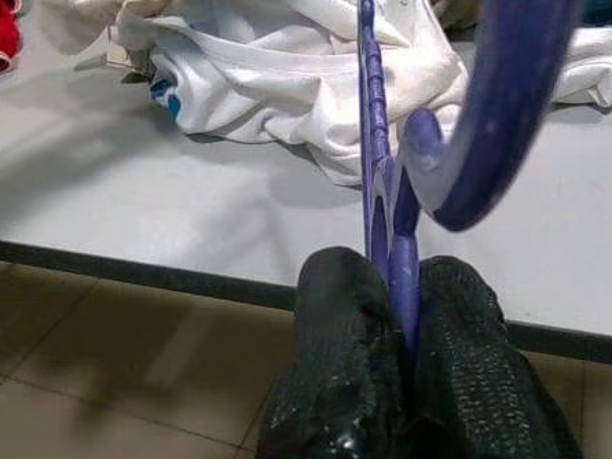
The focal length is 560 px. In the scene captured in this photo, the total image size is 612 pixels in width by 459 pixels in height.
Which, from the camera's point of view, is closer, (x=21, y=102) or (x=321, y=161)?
(x=321, y=161)

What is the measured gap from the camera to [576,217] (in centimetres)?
23.9

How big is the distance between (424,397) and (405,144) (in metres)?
0.03

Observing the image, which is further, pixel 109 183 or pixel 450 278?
pixel 109 183

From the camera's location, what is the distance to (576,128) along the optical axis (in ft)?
0.96

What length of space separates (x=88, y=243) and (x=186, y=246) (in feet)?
0.18

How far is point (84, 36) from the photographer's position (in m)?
0.41

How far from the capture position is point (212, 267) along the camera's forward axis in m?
0.26

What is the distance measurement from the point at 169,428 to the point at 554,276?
0.95 meters

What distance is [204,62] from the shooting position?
0.32 m

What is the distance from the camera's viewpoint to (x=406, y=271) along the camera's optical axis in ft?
0.26

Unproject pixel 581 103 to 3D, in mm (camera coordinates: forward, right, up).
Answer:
(307, 160, 73)

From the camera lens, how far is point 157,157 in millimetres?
345

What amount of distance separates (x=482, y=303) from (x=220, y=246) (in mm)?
206

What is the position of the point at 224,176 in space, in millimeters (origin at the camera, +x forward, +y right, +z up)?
(314, -44, 30)

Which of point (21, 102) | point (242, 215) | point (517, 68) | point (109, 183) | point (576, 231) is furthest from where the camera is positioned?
point (21, 102)

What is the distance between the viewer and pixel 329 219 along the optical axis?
0.882 feet
